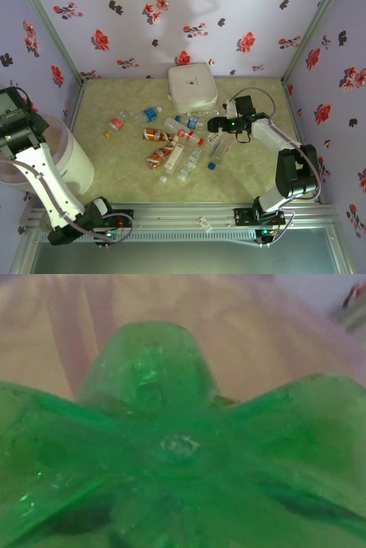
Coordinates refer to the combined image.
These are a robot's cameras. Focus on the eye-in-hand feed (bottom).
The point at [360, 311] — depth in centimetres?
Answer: About 58 cm.
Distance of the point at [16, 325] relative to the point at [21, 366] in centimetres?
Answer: About 3 cm.
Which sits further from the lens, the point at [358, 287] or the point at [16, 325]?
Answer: The point at [358, 287].
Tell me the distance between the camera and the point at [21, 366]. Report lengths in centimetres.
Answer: About 26 cm.
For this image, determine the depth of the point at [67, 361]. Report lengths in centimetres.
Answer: About 27 cm.
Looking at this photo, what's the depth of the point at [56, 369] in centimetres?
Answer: About 28 cm.
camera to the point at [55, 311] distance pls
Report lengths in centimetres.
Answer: About 24 cm.
